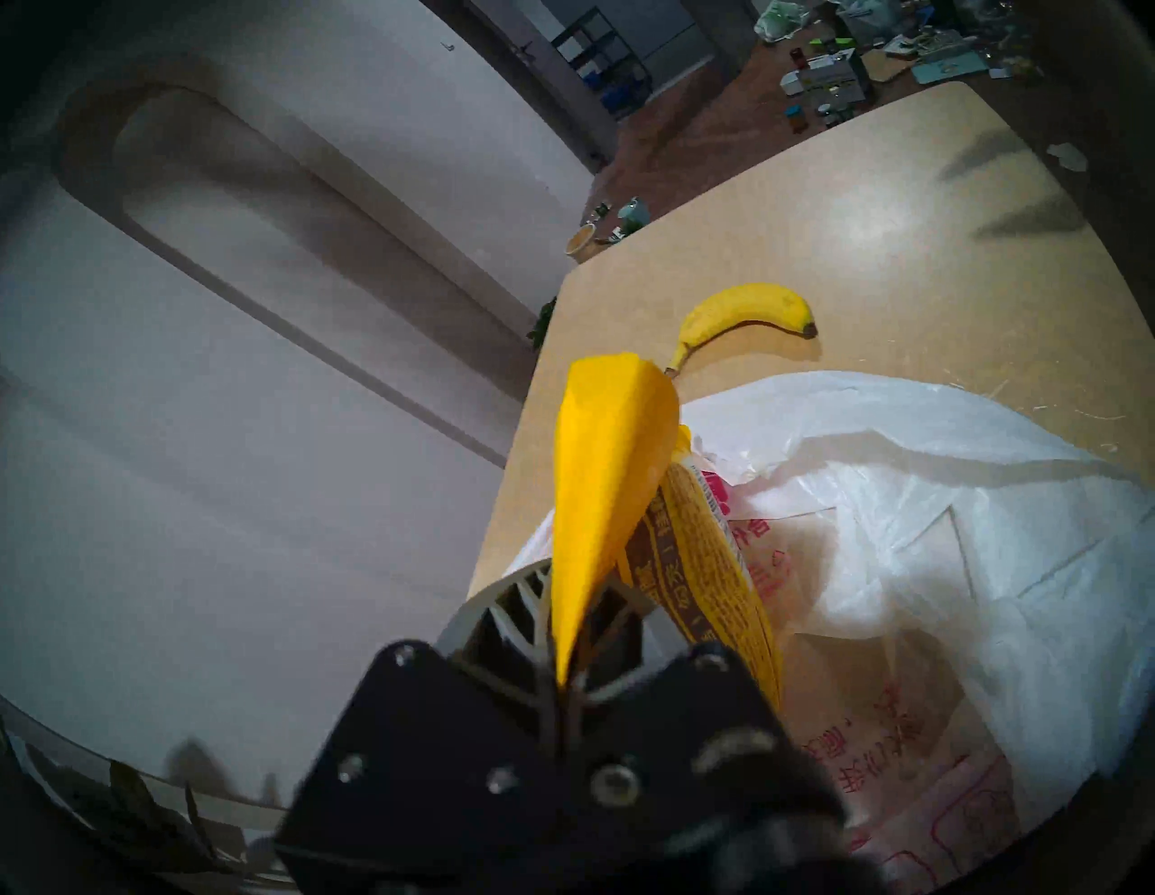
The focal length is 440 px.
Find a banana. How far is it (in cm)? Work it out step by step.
Position in the image: (755, 302)
Endpoints: (678, 337), (806, 303)
Span in the image = √((806 - 678)² + (337 - 303)²) = 132 px
Actual span ≈ 11.5 cm
Distance = focal length · actual span / span in the image = 440 · 11.5 / 132 = 38.3 cm
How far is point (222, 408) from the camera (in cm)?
107.5
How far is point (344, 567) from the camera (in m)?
1.370
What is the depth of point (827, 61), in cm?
167.8
